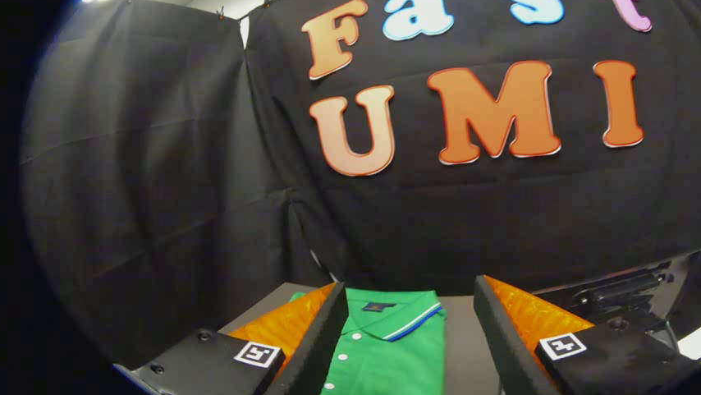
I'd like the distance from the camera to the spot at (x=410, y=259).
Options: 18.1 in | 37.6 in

37.6 in

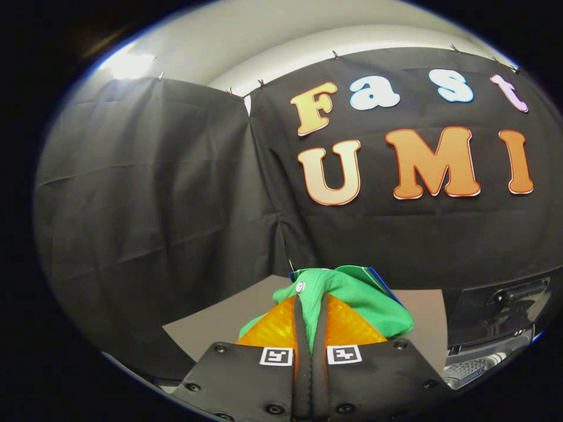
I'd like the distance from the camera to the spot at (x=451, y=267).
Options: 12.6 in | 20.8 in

20.8 in

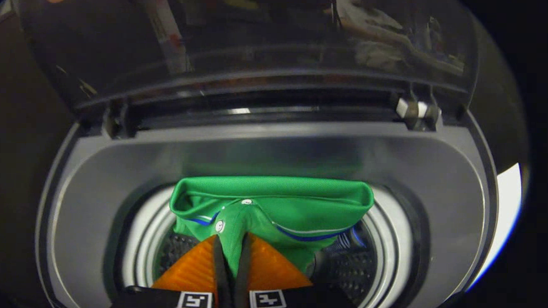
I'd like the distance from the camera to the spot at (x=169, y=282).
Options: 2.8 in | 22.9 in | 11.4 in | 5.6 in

2.8 in

